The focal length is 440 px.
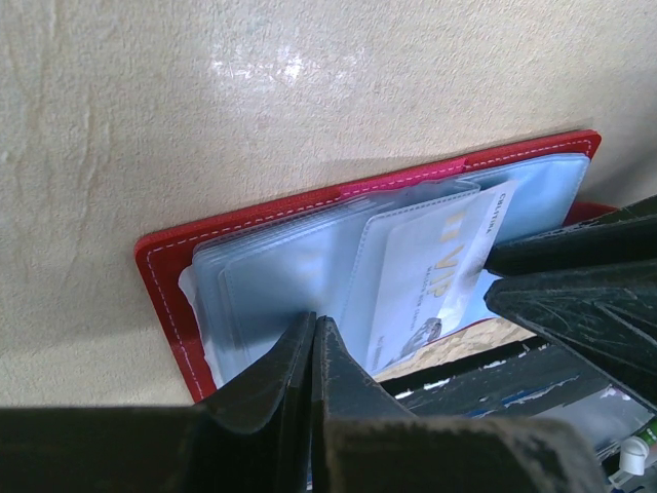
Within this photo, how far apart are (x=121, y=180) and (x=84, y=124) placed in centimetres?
1.5

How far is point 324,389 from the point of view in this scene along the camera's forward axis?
83 mm

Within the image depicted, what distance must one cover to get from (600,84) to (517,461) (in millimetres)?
158

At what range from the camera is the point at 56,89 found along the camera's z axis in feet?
0.279

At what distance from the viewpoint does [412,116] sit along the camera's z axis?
124 mm

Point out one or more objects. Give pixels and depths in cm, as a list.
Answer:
- pale card marked VIP (429, 277): 15.9 cm

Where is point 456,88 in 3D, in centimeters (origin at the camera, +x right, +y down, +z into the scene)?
(3.6, -4.4, 12.4)

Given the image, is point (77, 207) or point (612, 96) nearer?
point (77, 207)

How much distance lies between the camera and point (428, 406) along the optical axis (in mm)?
266

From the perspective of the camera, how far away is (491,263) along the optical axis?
172 mm

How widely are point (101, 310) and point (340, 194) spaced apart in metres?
0.075

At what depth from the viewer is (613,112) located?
0.160 m

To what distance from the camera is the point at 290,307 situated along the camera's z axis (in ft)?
0.458

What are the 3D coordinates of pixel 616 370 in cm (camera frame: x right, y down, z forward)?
(10.6, 4.6, 15.9)

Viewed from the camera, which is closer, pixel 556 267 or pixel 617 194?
pixel 556 267

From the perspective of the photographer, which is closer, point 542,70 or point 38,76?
point 38,76

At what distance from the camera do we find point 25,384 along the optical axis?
0.427ft

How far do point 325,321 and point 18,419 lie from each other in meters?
0.103
